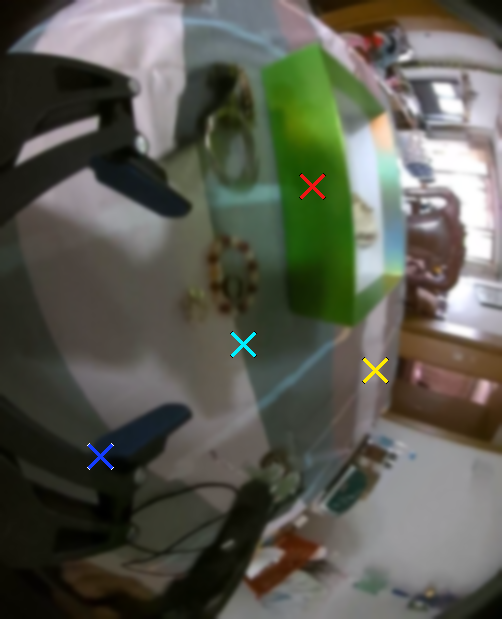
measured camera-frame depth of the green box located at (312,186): 18 cm
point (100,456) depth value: 5 cm
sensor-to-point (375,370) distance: 52 cm
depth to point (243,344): 21 cm
